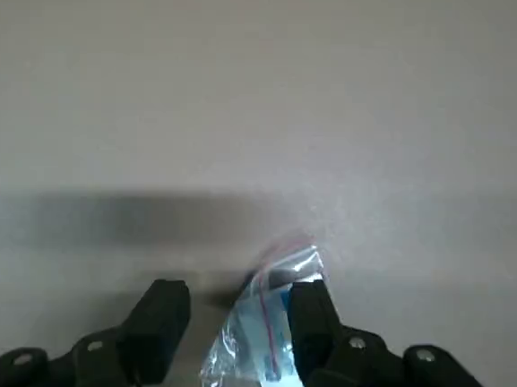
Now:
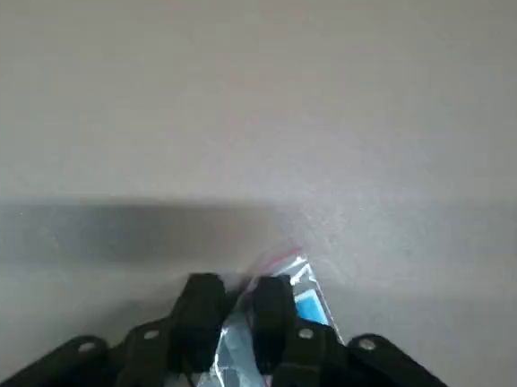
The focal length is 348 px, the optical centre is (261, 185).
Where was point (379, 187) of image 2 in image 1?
[378, 178]
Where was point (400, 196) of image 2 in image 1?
[399, 187]
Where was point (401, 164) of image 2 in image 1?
[400, 156]
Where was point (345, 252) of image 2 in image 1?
[345, 240]
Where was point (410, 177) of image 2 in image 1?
[408, 169]
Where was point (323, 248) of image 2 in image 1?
[325, 237]
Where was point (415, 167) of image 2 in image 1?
[413, 159]
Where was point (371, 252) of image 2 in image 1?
[370, 240]
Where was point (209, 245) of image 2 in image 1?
[216, 234]
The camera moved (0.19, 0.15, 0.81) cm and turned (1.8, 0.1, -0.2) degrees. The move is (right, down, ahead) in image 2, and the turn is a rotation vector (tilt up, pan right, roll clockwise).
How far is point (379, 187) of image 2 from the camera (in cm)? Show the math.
Match in image 1: (378, 178)
Lens distortion: small
Corrected for the turn = (378, 178) rotated by (-1.8, -0.1, 0.2) degrees = (377, 189)
Disparity in x = 377 - 379 = -2 px, too small to triangulate
Depth ≈ 18.1 cm
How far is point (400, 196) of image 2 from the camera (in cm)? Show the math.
Match in image 1: (399, 187)
Lens distortion: small
Corrected for the turn = (399, 187) rotated by (-1.8, -0.1, 0.2) degrees = (398, 198)
Disparity in x = 398 - 400 = -2 px, too small to triangulate
Depth ≈ 18.2 cm
